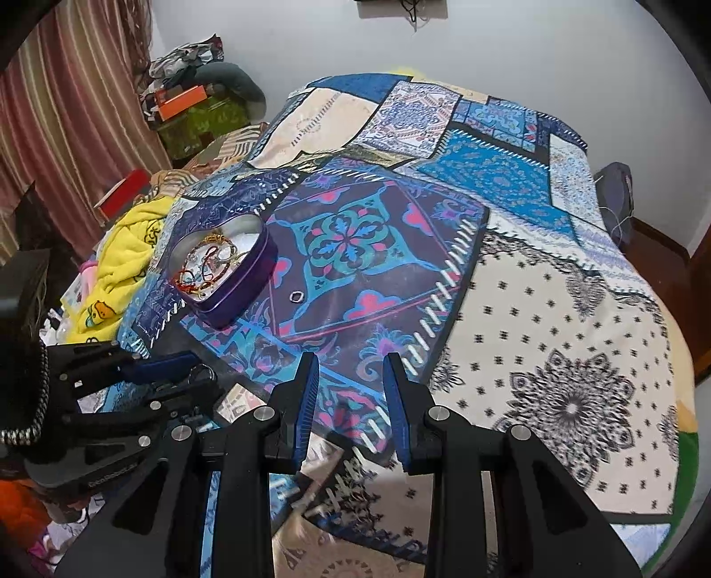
### What's the z-distance of point (348,273) from the camera in cm? Number only.
20.9

### Which one is deeper in the image, point (323,102) or point (473,331)?
point (323,102)

### Please tell me the depth of point (353,316) as seen from the camera. In cm, please. Number only.
19.5

### Between point (224,255) and point (297,87), which is at greater depth?
point (297,87)

### How far away from the viewer does point (134,273) sit in cm? Number only.
38.8

### From point (297,87), how far is point (348,273) in cm? Number only.
156.5

